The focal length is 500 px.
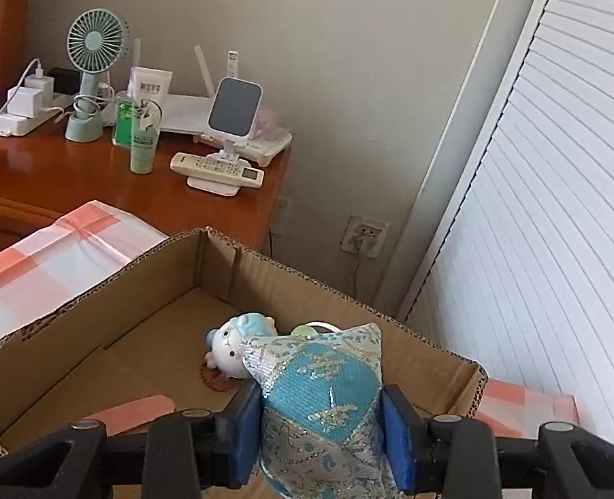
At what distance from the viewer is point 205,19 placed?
84.6 cm

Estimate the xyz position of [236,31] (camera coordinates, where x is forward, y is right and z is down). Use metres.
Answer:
(0.858, -0.129, -0.396)

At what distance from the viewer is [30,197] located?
0.606 metres

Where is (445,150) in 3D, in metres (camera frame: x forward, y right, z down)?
(0.940, 0.264, -0.192)

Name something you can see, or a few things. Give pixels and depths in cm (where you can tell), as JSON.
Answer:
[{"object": "wooden nightstand", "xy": [109, 176], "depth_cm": 68.9}, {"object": "small blue-and-white plush bird", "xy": [231, 344]}, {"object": "blue embroidered sachet", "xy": [324, 402], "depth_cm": 11.5}]

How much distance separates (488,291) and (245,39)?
1.979ft

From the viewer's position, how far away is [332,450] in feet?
0.366

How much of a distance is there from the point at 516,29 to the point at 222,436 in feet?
2.978

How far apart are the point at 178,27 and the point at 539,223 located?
0.699 m

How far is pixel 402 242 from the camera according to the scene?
1.061 m

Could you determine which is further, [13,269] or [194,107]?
[194,107]

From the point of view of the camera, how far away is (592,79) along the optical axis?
0.544 m

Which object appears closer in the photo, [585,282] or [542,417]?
[542,417]

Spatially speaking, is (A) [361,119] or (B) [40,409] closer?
(B) [40,409]

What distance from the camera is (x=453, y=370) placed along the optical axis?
35.7 centimetres

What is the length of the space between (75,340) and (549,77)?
2.313 ft

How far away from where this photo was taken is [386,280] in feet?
3.647

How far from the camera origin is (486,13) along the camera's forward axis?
0.803 metres
